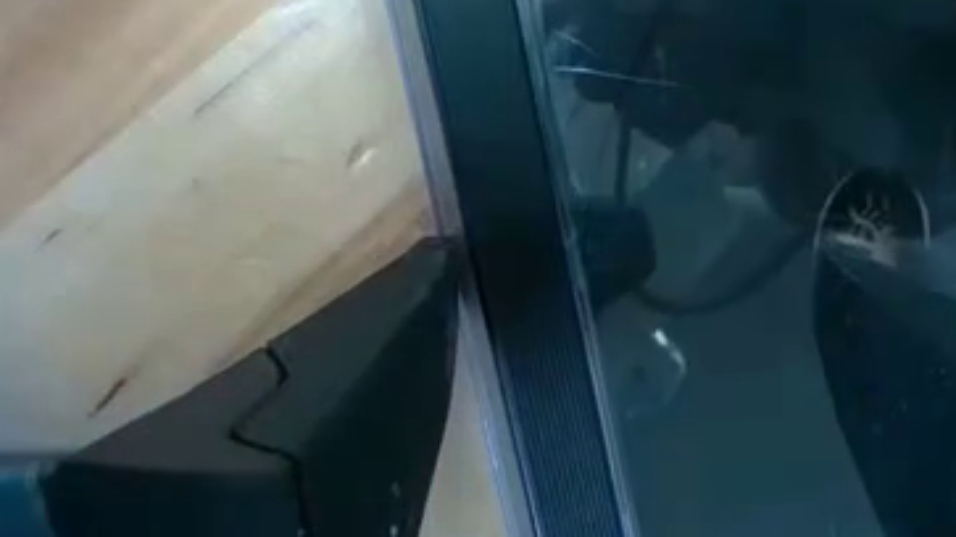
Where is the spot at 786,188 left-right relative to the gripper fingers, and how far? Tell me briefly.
Should be 2.4 centimetres right.
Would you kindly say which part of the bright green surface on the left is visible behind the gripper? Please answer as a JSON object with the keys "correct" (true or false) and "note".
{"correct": false, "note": "The surface on the left is not bright green; it is pale, light brown wood with darker marks."}
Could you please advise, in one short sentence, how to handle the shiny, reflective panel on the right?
Please hold it gently by its edges to avoid smudging or scratching the glossy face.
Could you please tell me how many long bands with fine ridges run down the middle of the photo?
Just one
